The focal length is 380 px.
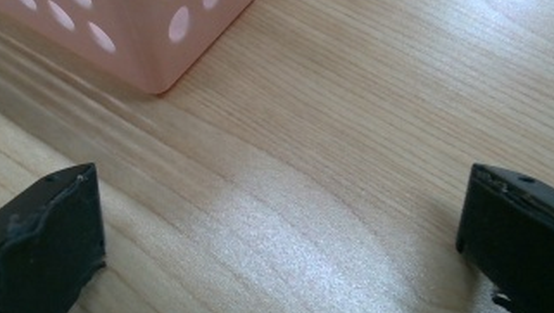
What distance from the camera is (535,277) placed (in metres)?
0.071

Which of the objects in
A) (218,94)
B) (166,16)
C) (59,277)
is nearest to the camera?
(59,277)

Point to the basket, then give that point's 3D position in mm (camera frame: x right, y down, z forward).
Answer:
[138,28], at (-34, -31, 88)

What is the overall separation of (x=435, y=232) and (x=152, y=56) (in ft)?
0.291

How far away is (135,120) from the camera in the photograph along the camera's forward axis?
0.112 m

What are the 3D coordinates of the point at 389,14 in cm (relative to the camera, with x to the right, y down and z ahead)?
(4.0, -5.1, 13.7)

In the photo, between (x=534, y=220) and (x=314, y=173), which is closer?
(x=534, y=220)

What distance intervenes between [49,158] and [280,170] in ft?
0.222

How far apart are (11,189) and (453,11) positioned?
6.15 inches

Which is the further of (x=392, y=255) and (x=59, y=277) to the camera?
(x=392, y=255)

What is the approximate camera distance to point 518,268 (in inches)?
2.91

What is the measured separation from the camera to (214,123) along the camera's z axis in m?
0.113

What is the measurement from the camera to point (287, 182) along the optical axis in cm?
10.6

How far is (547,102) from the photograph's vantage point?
0.124 m

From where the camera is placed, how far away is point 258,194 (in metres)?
0.104

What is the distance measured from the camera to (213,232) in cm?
9.8

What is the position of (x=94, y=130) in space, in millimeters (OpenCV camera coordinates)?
(-56, -8, 109)

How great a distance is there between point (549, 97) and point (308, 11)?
0.083 m
